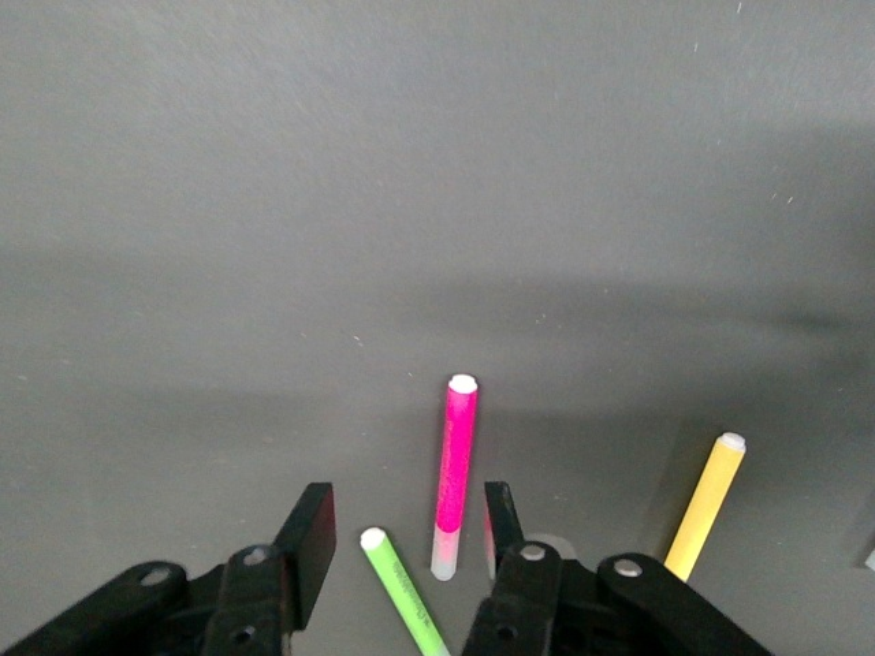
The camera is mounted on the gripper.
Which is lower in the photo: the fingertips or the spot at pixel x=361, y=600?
the spot at pixel x=361, y=600

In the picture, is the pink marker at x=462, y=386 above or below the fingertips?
above

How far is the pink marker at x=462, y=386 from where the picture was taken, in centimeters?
29.5 cm

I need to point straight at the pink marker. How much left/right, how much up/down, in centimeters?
right: 2.2 cm, up: 2.2 cm

